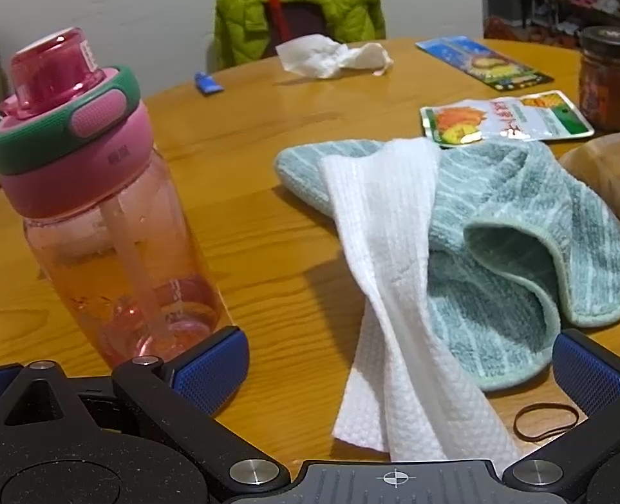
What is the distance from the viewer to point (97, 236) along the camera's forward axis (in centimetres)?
16.9

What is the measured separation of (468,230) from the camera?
0.233 meters

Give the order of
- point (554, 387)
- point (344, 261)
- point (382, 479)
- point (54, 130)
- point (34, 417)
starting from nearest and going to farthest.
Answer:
point (382, 479)
point (34, 417)
point (54, 130)
point (554, 387)
point (344, 261)

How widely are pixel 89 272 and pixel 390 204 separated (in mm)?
149

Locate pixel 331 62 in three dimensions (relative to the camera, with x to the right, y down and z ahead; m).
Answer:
(0.023, -0.249, 0.603)

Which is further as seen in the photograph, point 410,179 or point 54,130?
point 410,179

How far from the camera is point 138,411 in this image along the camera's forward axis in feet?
0.257

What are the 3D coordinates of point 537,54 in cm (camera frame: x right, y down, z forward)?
(29.8, -26.8, 55.6)

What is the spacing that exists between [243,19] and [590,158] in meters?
1.269

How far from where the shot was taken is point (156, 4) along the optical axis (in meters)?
1.367

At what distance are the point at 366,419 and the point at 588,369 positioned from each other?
0.131 metres

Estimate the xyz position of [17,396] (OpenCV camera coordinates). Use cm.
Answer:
(-5.8, 2.8, 7.8)

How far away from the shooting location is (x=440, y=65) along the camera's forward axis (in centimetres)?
57.9

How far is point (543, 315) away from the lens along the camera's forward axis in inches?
8.55

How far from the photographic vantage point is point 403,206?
23.5 cm

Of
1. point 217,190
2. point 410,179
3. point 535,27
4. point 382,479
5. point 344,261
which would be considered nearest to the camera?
point 382,479

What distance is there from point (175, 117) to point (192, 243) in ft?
1.509

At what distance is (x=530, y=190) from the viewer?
0.234 m

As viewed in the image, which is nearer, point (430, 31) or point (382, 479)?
point (382, 479)

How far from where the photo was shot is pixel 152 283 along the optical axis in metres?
0.190

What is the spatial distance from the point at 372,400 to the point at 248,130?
0.376 meters

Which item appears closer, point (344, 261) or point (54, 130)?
point (54, 130)

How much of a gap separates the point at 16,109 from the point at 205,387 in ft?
0.433
